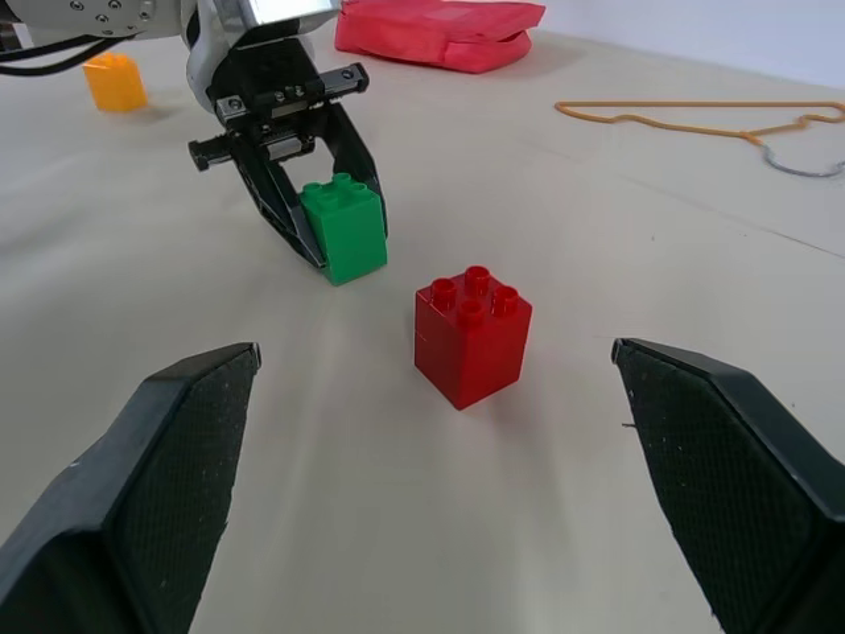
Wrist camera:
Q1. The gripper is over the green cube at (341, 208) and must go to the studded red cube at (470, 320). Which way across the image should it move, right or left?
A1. right

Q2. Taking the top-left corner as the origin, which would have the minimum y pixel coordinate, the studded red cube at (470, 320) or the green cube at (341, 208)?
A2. the green cube

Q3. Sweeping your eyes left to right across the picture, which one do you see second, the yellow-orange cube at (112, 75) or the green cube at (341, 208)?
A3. the green cube

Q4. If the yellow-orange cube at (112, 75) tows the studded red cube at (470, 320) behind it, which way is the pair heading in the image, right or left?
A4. left

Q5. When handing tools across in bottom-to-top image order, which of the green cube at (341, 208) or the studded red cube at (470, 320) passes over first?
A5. the studded red cube

